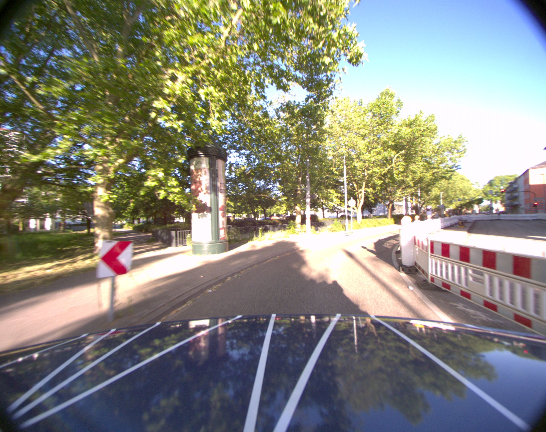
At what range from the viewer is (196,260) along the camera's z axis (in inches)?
294

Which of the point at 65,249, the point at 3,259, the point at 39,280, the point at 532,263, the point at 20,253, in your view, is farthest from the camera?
the point at 65,249

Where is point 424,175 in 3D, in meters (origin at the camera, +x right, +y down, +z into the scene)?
(22.10, -6.19, 28.20)

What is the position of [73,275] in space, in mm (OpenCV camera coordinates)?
(-5646, 1608, 5399)

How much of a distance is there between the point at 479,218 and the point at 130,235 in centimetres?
6095

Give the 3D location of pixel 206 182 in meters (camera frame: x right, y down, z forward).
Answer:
(-2.71, -1.44, 7.69)

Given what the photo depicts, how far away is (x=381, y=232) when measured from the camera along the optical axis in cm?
1906

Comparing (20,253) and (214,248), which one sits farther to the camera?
(20,253)

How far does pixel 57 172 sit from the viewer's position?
11.8 m

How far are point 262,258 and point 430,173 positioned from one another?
3149 cm

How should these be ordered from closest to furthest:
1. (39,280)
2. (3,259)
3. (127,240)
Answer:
(39,280) < (3,259) < (127,240)

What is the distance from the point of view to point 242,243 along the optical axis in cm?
1172

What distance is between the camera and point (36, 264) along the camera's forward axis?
25.4 feet

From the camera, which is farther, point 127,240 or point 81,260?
point 127,240

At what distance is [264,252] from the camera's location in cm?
884

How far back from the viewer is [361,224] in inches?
886

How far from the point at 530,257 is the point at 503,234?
10579mm

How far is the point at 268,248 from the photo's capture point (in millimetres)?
9993

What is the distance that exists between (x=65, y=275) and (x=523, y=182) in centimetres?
9146

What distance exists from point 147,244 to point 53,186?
8.44 meters

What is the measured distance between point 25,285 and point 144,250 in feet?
20.5

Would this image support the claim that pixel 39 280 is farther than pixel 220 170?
No

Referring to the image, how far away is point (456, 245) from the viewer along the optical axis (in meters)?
10.1
